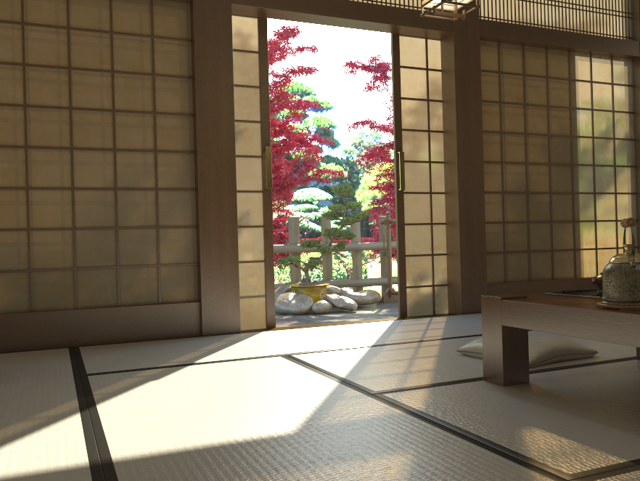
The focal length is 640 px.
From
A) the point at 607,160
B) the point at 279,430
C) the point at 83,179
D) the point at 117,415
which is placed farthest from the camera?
the point at 607,160

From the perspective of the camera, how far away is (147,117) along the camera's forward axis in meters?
4.24

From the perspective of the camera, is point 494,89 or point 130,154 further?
point 494,89

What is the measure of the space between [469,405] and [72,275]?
2768 millimetres

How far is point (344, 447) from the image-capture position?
71.6 inches

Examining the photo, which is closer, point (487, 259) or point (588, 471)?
point (588, 471)

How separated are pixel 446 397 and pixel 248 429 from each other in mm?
764

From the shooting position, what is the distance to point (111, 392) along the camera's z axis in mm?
2639

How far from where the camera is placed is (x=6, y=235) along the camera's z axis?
3.92 metres

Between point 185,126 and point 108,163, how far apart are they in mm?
558

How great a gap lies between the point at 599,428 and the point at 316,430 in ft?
2.81

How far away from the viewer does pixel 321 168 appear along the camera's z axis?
11436mm

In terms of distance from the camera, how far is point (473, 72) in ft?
16.8

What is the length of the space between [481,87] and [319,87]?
6.60 metres

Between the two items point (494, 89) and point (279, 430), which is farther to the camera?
point (494, 89)

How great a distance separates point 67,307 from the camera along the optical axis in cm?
404

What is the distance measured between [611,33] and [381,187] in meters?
4.41

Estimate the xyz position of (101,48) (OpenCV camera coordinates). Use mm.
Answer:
(-1390, -1221, 4140)

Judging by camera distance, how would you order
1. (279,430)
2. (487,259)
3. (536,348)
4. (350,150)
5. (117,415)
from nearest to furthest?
(279,430)
(117,415)
(536,348)
(487,259)
(350,150)

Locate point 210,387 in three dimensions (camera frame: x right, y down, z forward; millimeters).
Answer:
(-453, 607, 2670)

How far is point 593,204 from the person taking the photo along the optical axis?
18.7 ft

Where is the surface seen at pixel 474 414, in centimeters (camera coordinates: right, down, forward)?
(51, 58, 212)

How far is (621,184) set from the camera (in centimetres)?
584
